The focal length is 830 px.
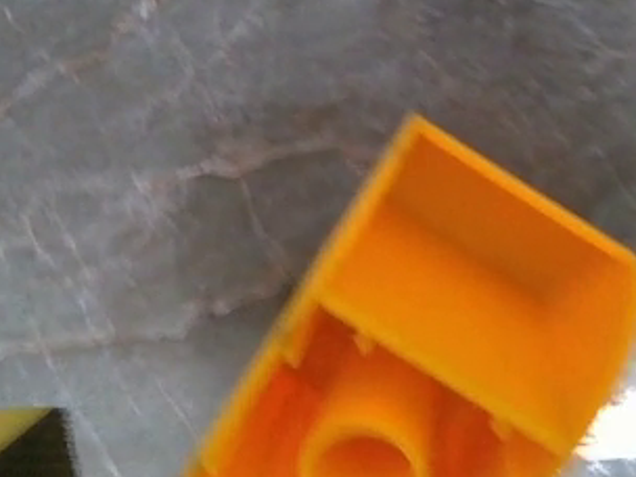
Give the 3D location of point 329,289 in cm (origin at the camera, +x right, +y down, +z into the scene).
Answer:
(0.1, 0.5, 8.3)

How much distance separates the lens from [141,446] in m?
0.142

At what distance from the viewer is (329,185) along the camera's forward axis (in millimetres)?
121

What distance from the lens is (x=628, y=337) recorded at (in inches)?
3.36

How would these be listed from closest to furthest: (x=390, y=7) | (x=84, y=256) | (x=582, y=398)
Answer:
(x=582, y=398) < (x=390, y=7) < (x=84, y=256)

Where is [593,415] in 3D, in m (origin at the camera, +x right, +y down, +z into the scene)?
(0.027, 0.017, 0.082)

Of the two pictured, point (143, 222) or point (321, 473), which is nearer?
point (321, 473)

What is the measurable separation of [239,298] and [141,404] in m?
0.026

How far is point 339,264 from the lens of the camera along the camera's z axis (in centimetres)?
8.8

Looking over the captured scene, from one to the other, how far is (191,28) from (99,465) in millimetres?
75

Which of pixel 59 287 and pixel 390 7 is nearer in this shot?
pixel 390 7

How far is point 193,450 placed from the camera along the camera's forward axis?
140mm

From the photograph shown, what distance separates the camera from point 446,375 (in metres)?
0.082

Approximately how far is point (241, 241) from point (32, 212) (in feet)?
0.110

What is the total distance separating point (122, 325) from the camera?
13.5 centimetres

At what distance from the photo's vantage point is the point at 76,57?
12.2 centimetres

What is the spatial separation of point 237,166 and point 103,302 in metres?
0.032
